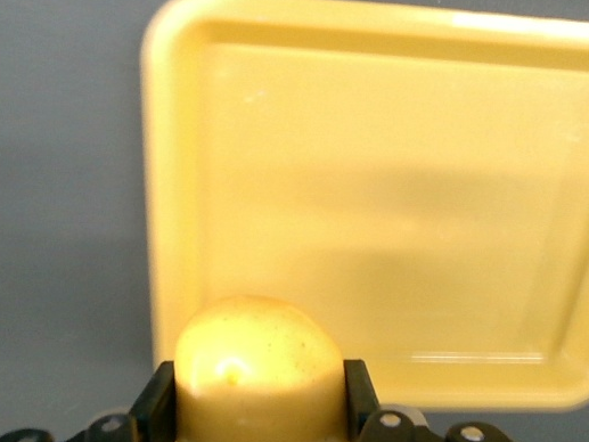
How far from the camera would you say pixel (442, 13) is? 23.8 cm.
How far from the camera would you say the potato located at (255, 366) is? 13.0 cm.
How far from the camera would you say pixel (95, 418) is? 34.2 cm.
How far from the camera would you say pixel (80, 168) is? 28.2 cm.
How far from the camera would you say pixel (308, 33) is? 24.7 cm.
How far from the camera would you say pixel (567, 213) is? 30.9 cm.
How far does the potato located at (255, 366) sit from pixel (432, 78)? 21.8 cm.
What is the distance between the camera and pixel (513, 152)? 29.3 cm.
